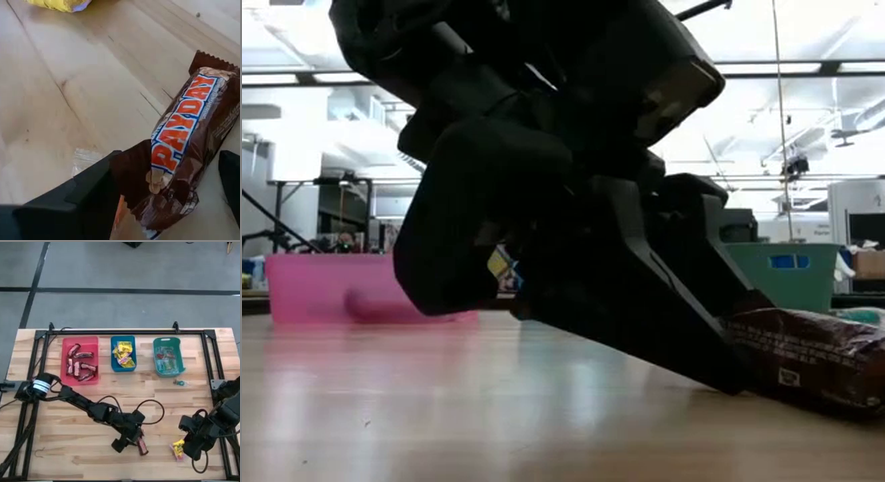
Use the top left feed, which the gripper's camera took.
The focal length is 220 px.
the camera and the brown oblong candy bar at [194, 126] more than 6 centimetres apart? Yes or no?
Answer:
yes
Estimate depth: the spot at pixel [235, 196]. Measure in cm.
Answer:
8.3 centimetres, roughly.
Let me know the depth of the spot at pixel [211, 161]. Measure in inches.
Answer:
That's 4.1 inches.
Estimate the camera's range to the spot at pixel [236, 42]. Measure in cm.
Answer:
13.7 centimetres.
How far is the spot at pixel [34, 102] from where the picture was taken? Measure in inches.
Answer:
6.0 inches, roughly.
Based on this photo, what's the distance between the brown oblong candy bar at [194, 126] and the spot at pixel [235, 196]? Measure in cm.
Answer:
The distance is about 3.3 centimetres.
